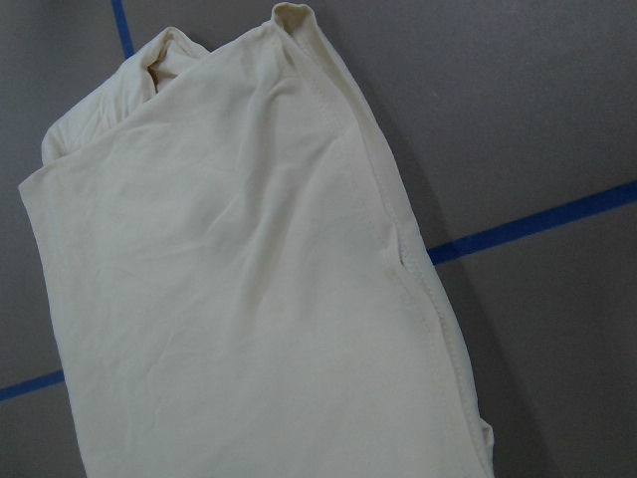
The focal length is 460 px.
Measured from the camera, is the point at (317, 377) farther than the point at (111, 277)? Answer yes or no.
no
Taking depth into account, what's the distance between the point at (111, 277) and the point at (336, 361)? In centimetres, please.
19.0
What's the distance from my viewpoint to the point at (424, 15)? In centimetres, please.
27.6
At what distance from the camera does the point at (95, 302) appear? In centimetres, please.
36.0
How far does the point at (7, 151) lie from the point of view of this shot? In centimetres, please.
42.4
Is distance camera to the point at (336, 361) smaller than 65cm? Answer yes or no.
yes
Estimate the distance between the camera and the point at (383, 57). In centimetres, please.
28.5
